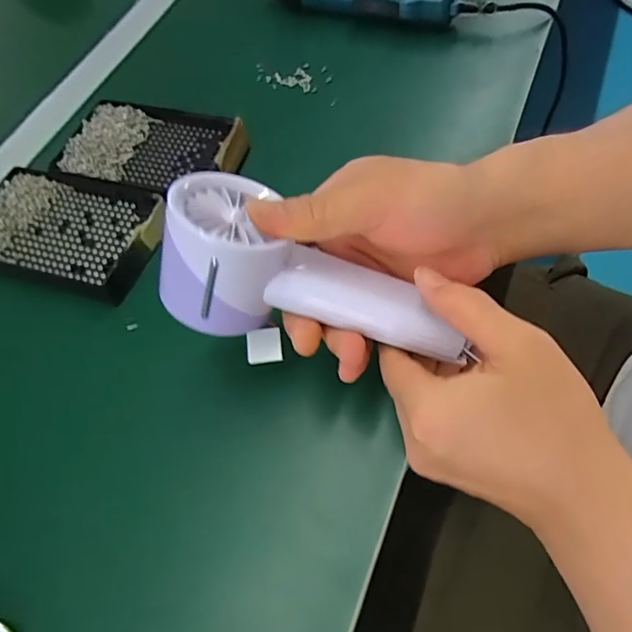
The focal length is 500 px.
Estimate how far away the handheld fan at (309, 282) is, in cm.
26.8
